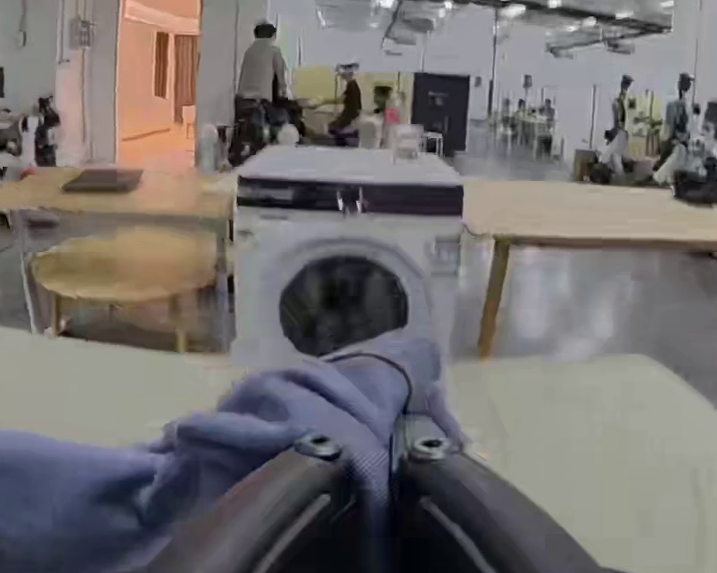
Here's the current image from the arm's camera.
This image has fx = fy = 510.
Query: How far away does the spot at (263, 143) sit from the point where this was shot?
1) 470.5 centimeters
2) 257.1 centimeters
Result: 2
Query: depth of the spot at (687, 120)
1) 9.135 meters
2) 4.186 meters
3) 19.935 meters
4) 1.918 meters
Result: 2
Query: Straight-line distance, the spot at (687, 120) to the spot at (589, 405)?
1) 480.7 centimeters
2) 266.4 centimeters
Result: 1
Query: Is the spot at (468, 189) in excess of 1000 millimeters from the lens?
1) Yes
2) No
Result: 1
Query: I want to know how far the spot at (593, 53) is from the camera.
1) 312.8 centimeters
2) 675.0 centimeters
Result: 2
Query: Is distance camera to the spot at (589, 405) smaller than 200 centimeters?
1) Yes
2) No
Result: 1
